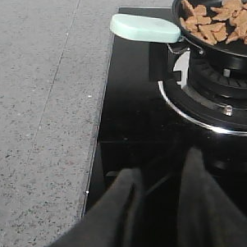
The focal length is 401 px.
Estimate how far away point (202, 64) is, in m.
0.425
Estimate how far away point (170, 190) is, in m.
0.346
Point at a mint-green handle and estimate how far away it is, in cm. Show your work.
Position in the image: (145, 27)
Edge pixels: (110, 25), (181, 33)
Size in the image = sqrt((181 - 110)^2 + (33 - 25)^2) = 71 px
Actual size ≈ 6.1 cm
Depth = focal length * actual size / size in the image = 401 * 6.1 / 71 = 34.5 cm
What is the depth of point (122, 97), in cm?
43.7
